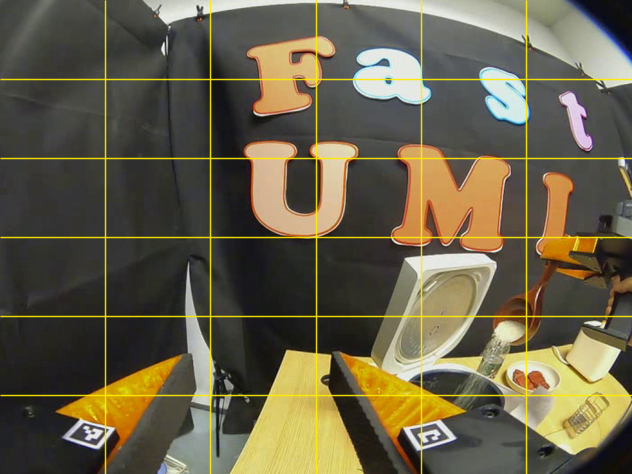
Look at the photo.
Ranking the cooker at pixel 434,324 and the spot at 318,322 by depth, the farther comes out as the spot at 318,322.
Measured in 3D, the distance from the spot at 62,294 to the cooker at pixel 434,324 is 675 mm.
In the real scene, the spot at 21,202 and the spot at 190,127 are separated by 660 mm, point to point.
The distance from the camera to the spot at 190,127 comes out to 833 mm.
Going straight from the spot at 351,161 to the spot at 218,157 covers 436 mm.
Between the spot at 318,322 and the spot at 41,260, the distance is 803 mm.
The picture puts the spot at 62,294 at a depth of 358 mm.
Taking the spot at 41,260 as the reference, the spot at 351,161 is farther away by 473 mm.
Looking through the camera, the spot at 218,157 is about 882 mm away.
